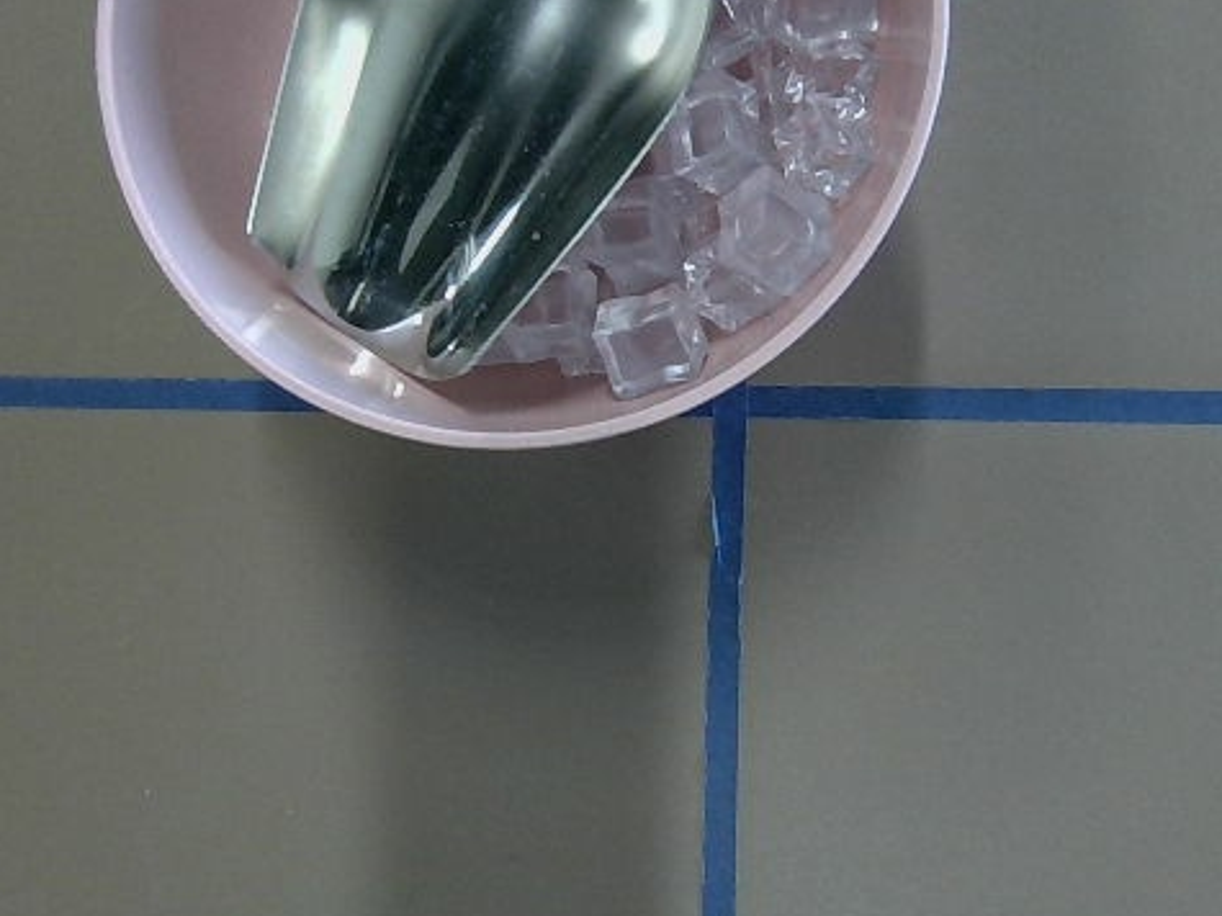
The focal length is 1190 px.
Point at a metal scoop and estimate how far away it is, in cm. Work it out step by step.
Pixel: (490, 65)
Edges: (295, 27), (656, 130)
Span in the image = sqrt((656 - 295)^2 + (130 - 27)^2) = 375 px
Real span: about 9.4 cm
Distance = focal length * real span / span in the image = 1190 * 9.4 / 375 = 29.8 cm
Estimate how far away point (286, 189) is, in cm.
29.8
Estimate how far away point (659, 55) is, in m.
0.276
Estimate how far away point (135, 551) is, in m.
0.373
